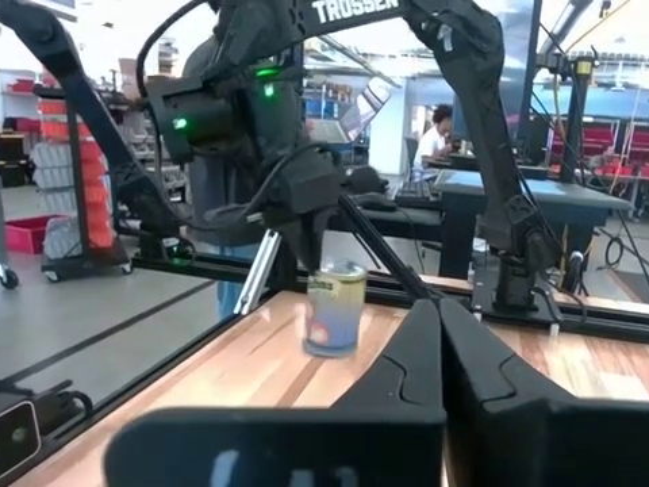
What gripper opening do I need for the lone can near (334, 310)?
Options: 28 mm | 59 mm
59 mm
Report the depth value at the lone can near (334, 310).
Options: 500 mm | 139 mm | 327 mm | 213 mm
500 mm
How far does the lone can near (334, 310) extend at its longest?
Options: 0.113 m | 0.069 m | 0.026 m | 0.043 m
0.113 m
